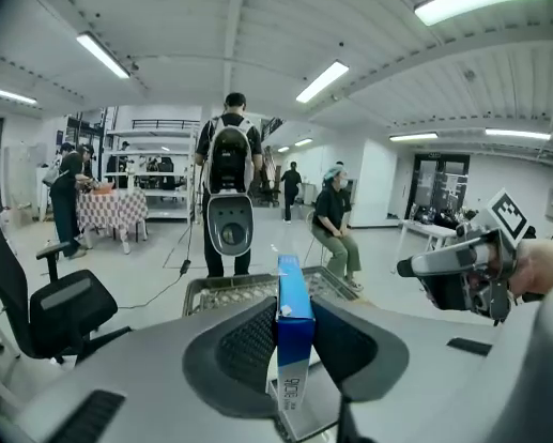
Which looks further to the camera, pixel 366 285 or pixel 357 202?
pixel 357 202

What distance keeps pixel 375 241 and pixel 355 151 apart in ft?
7.97

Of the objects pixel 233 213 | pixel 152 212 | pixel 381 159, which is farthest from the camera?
pixel 381 159

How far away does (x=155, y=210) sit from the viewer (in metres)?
3.26

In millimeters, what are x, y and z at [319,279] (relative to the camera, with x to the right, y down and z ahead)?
(181, 255, 662)

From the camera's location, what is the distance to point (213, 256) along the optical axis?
1.32 metres

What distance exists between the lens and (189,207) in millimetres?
3218

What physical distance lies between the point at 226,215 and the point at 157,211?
3.08m

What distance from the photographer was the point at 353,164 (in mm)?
3906

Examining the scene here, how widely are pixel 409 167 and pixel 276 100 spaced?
14.902 feet

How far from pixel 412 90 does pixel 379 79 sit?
75.0 cm

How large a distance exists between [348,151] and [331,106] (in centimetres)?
156.9

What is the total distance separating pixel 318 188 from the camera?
5354 mm

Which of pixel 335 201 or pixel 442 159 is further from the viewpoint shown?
pixel 442 159

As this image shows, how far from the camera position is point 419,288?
1.48m

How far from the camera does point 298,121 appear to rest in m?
3.65

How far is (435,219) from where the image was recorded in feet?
5.71

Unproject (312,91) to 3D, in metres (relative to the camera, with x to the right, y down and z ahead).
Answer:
(0.501, -1.964, 1.992)

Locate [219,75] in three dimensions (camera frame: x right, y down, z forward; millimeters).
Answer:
(-1116, -2655, 2310)

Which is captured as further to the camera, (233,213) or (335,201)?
(335,201)

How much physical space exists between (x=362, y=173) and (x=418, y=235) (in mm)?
2423

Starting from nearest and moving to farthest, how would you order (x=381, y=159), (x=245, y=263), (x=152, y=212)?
(x=245, y=263) → (x=152, y=212) → (x=381, y=159)

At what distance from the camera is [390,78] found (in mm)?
1447
